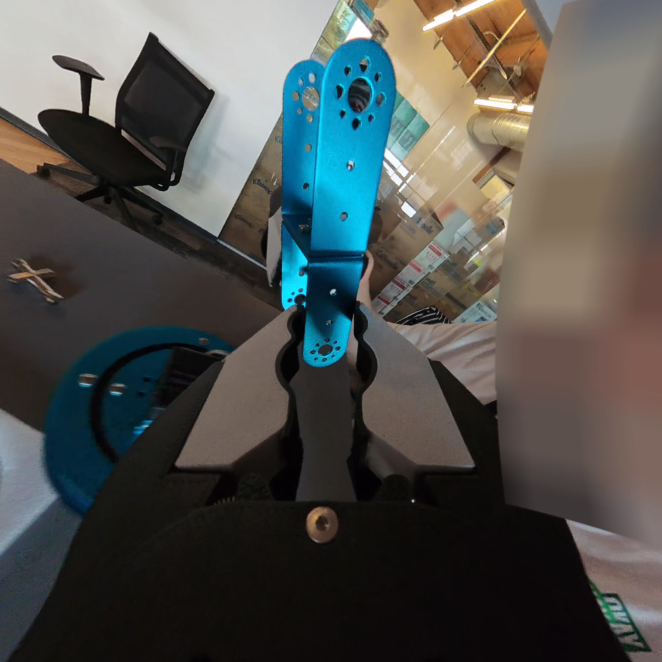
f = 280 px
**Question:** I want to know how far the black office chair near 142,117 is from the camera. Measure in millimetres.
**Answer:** about 1716 millimetres

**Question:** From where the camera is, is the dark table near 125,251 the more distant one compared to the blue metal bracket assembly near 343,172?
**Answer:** yes

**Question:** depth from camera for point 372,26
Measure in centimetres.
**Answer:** about 207 centimetres

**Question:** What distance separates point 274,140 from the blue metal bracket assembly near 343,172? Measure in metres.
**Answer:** about 2.35 metres

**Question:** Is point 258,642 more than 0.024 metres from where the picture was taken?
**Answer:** yes

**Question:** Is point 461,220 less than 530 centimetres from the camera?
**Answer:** yes

